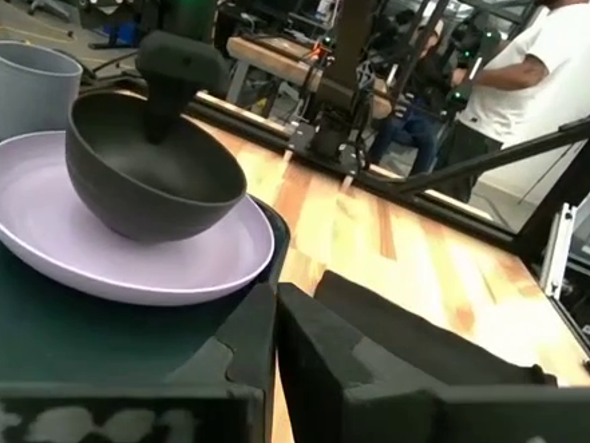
Question: From the wrist cam's point of view, where is the pale grey cup at (x=31, y=86) relative to the gripper's aim, horizontally and vertically, in millimeters? Digits only. Positive means right and down.
Answer: -205, -43

Question: find the forward offset of the pale grey cup at (x=31, y=86) from the fingertips along the gripper's pointing direction
Use millimeters. Digits only.
Answer: 323

